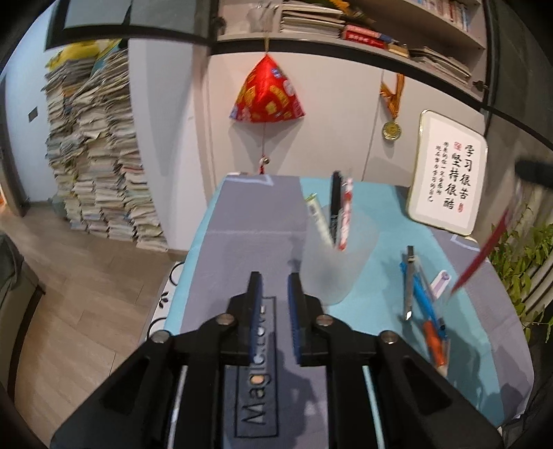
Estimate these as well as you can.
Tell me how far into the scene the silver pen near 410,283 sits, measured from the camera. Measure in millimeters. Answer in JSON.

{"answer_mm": 243}

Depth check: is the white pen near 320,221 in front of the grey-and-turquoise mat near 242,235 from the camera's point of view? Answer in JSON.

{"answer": true}

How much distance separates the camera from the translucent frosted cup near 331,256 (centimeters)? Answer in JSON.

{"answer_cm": 18.6}

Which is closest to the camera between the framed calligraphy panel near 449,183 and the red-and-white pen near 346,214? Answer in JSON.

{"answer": "red-and-white pen"}

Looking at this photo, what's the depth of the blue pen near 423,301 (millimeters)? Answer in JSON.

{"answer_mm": 219}

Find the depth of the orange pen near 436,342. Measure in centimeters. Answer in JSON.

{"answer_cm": 16.6}

